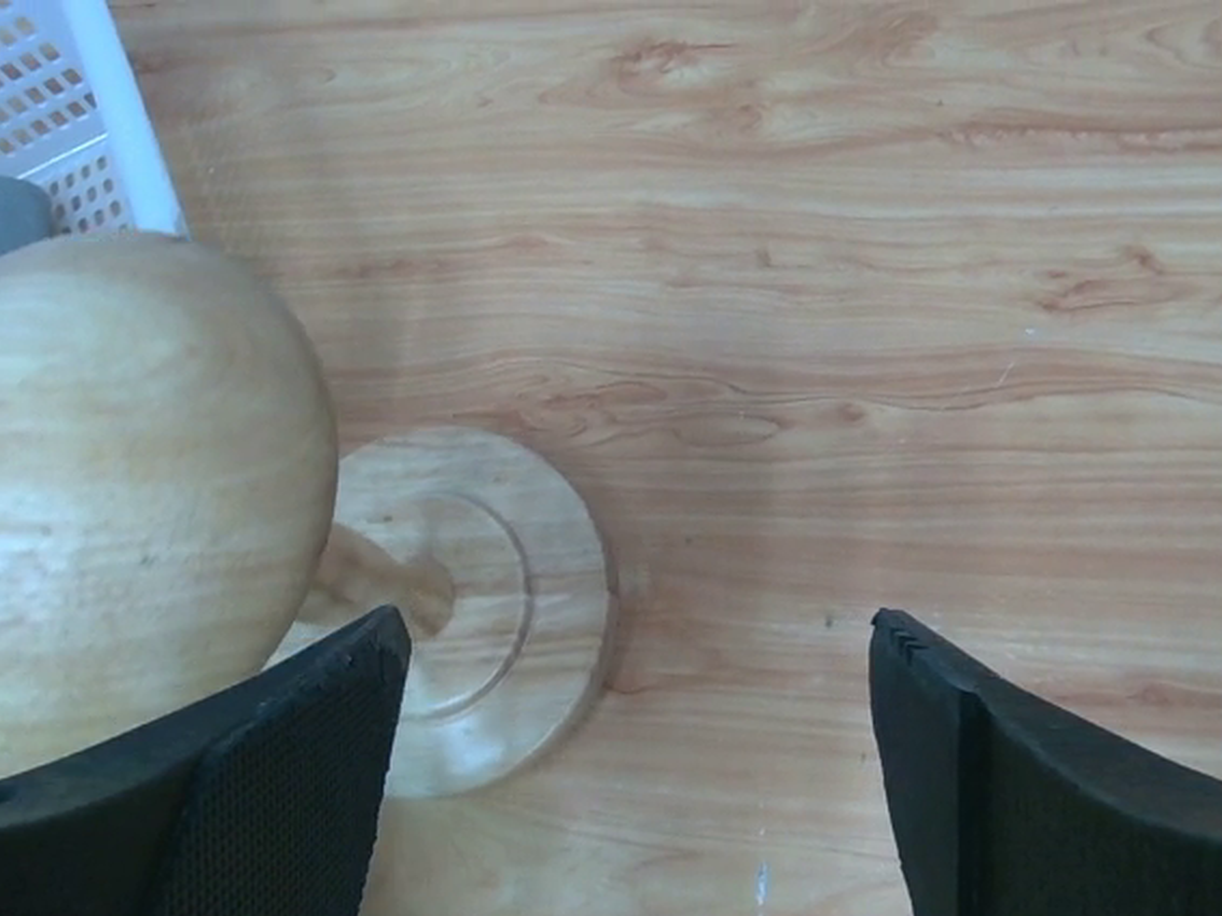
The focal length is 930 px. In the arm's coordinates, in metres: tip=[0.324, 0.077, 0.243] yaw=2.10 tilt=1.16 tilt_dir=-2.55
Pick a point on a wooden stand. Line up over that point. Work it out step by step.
Wooden stand: at (466, 544)
Where the gripper would land: (744, 727)
Error right in the image ≈ -0.110 m
Error up in the image ≈ 0.071 m
Image right, in the arm's axes = (cos(yaw), sin(yaw)) = (cos(2.10), sin(2.10)) = (-0.505, 0.863)
Image up, in the arm's axes = (-sin(yaw), cos(yaw)) = (-0.863, -0.505)
Move = error right × image right + error up × image up = -0.110 × (-0.505, 0.863) + 0.071 × (-0.863, -0.505) = (-0.006, -0.131) m
New position = tip + move = (0.324, 0.077) + (-0.006, -0.131) = (0.318, -0.054) m
Length of the move = √((-0.006)² + (-0.131)²) = 0.131 m
Lined up to begin with (within 0.02 m)? 0.131 ≥ 0.02, so no
